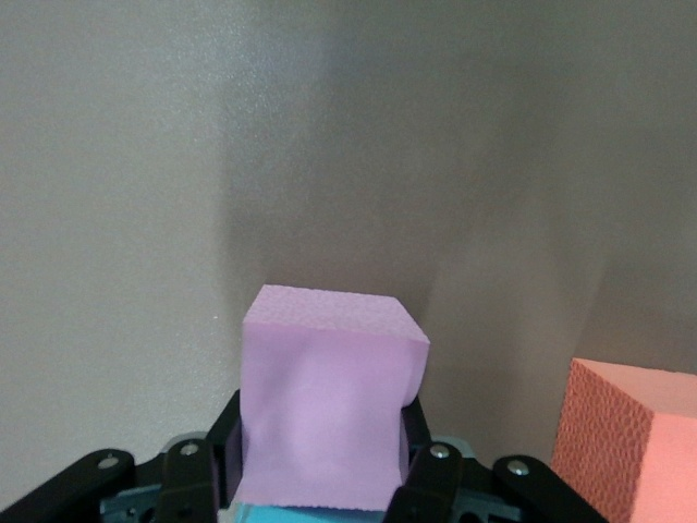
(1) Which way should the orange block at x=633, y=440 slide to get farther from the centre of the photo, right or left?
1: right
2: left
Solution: 1
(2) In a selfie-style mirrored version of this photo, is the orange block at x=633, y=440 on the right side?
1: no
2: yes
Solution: 1
